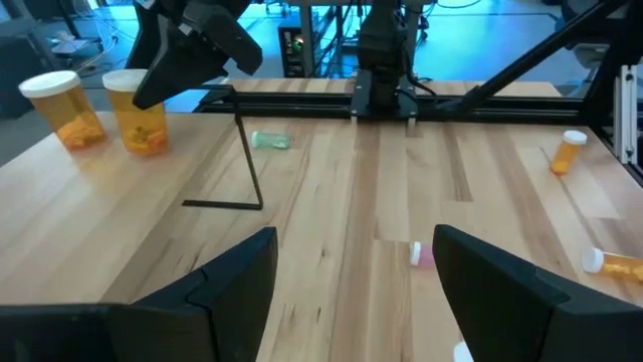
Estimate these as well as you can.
[request] In this picture, the white cap near (52,83) is left of the gripper or right?
[a] right
[b] left
[reply] b
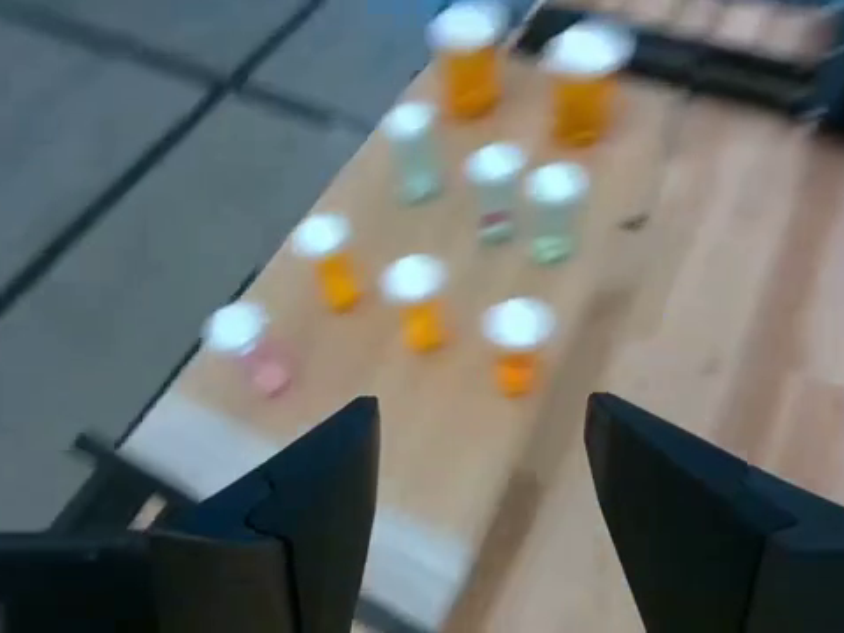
[request] In this picture, the pink bottle near (234,336) is left of the gripper or right?
[a] left
[b] right
[reply] a
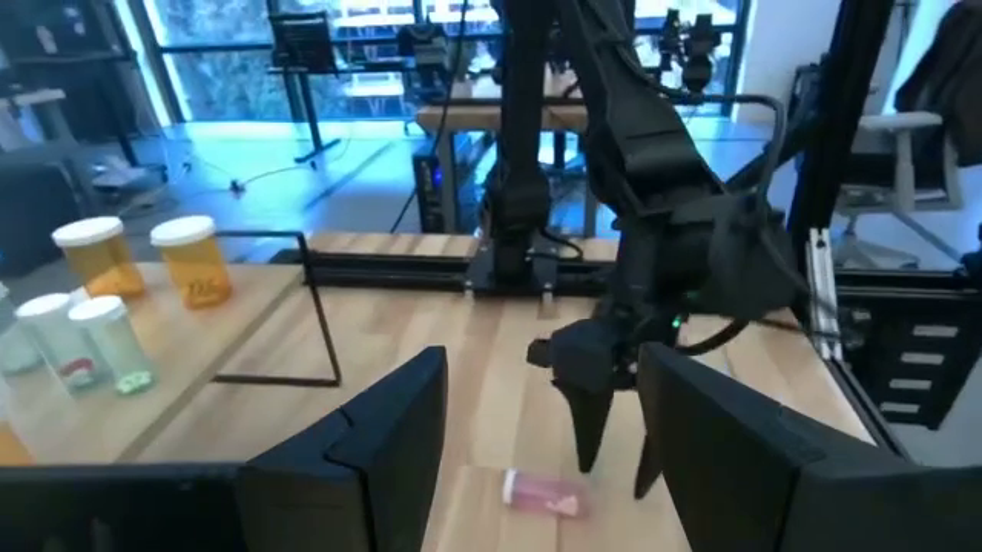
[request] In this picture, the white cap near (89,230) is left of the gripper or right?
[a] left
[b] right
[reply] a
